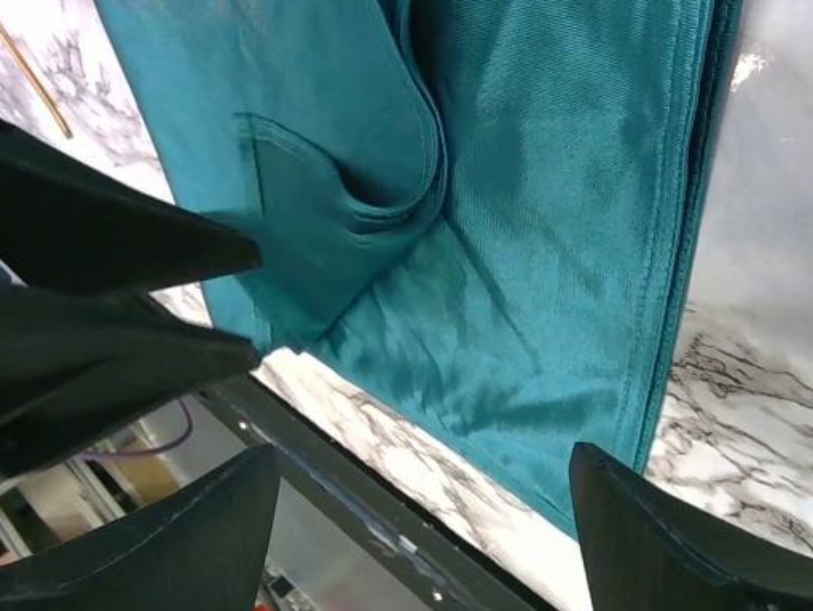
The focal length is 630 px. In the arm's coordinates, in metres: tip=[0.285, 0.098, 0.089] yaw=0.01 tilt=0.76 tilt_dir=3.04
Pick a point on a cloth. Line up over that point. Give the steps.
Cloth: at (555, 230)
Spot straight below the gripper: (597, 309)
Gap right in the picture ~ -0.018 m
Gap up in the picture ~ 0.019 m
Picture right, in the arm's axes = (cos(yaw), sin(yaw)) = (cos(0.01), sin(0.01)) = (1.000, 0.010)
Picture up, in the arm's axes = (-sin(yaw), cos(yaw)) = (-0.010, 1.000)
Move = gap right * picture right + gap up * picture up = -0.018 * (1.000, 0.010) + 0.019 * (-0.010, 1.000) = (-0.018, 0.019) m
Target = tip + move = (0.285, 0.098) + (-0.018, 0.019) = (0.267, 0.117) m
Length of the move = sqrt((-0.018)**2 + 0.019**2) = 0.026 m
Lined up to begin with (within 0.02 m)? 0.026 >= 0.02, so no
